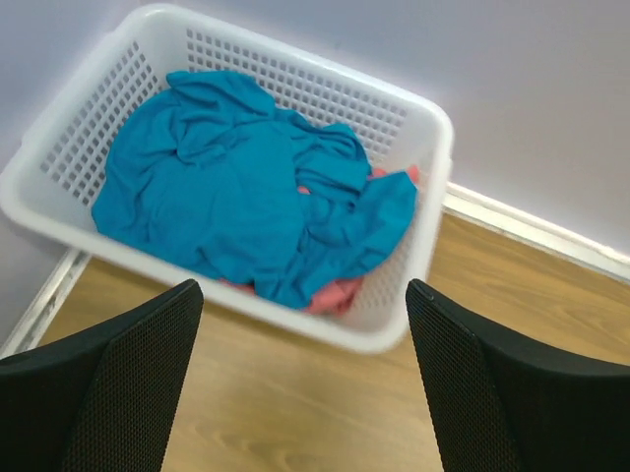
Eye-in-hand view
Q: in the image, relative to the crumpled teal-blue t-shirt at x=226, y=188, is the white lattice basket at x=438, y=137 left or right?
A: right
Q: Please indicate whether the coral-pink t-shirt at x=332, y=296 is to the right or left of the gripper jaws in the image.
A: right
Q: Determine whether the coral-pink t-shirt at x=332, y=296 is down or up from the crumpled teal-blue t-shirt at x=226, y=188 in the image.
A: down
